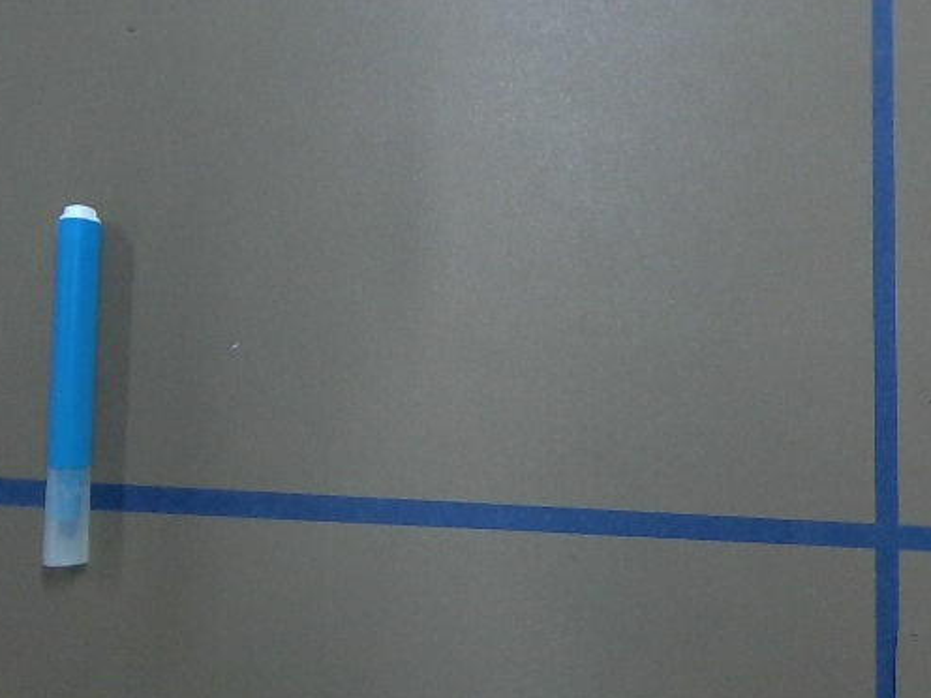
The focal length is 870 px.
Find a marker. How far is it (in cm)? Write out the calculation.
Location: (79, 239)
Endpoints: (64, 566), (81, 204)
Apparent size = √((81 - 64)² + (566 - 204)²) = 362 px
True size ≈ 13.3 cm
Distance = focal length · true size / apparent size = 870 · 13.3 / 362 = 32.0 cm
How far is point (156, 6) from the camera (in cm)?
35.4
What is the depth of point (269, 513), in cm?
32.9
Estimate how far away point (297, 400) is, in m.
0.337
